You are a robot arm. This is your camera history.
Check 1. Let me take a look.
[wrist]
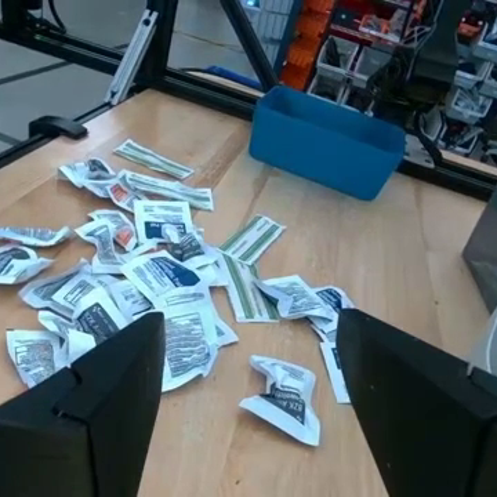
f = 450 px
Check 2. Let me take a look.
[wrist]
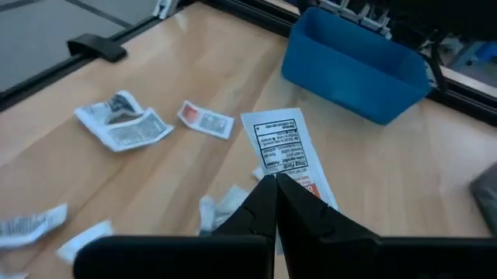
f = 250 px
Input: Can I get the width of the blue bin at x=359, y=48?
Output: I'd estimate 6.9 inches.
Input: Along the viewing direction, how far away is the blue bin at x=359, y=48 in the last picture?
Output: Around 15.5 inches.
